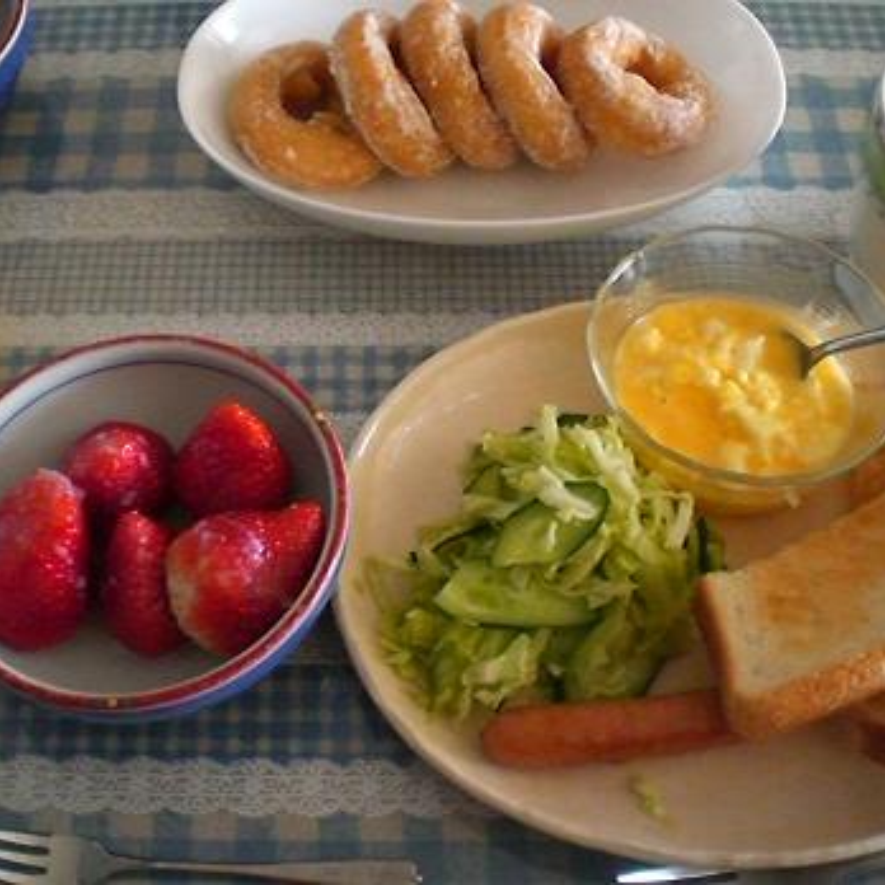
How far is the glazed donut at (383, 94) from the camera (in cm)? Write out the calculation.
Endpoints: (351, 15), (428, 177)
Actual span: about 7.3 cm
Span in the image = sqrt((428 - 351)^2 + (177 - 15)^2) = 179 px
Focal length: about 1290 px
Depth = focal length * actual span / span in the image = 1290 * 7.3 / 179 = 52.6 cm
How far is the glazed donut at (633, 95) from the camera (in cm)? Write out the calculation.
Endpoints: (559, 85), (706, 85)
Actual span: about 6.1 cm
Span in the image = 706 - 559 = 147 px
Depth = focal length * actual span / span in the image = 1290 * 6.1 / 147 = 53.5 cm
